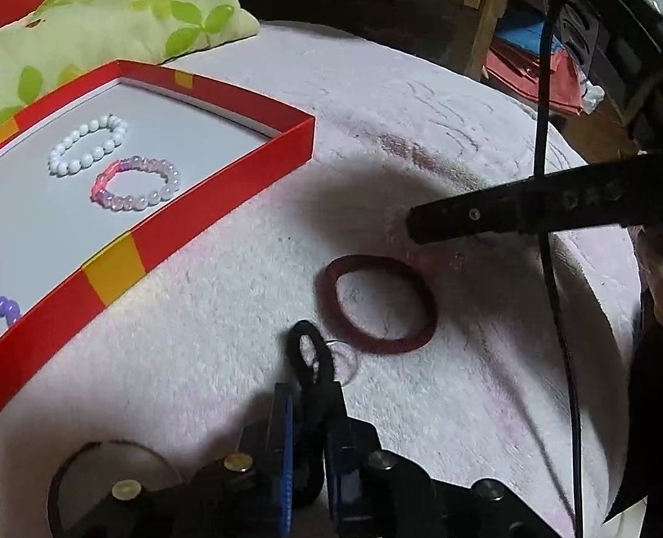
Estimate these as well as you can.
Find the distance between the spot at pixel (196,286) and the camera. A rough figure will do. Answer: ~15 cm
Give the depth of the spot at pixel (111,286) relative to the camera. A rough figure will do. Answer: ~13 cm
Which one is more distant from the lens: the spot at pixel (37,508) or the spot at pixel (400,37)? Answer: the spot at pixel (400,37)
